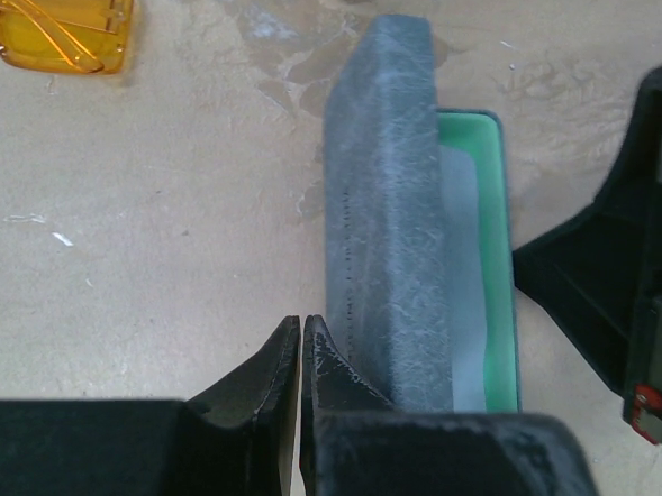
* **estimated depth of the spot at pixel (50, 207):** 19.3 centimetres.
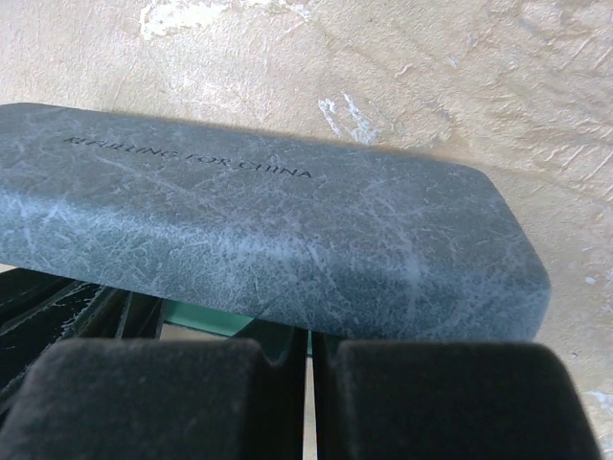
* **estimated depth of the spot at pixel (446, 71):** 12.5 centimetres.
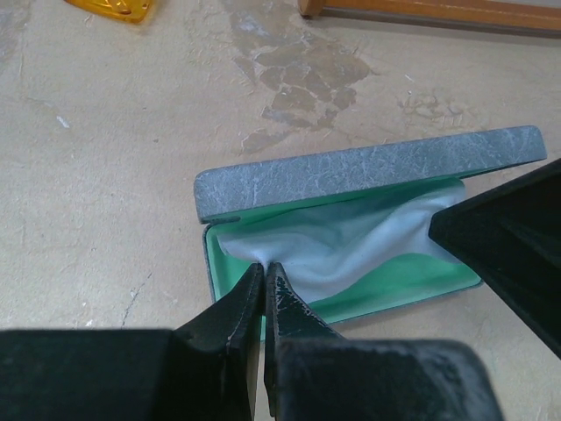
* **estimated depth of the spot at pixel (67, 75):** 20.6 centimetres.
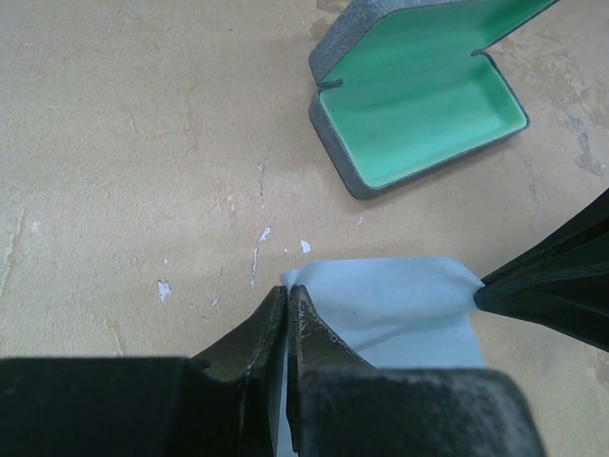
* **estimated depth of the spot at pixel (166, 40):** 20.0 centimetres.
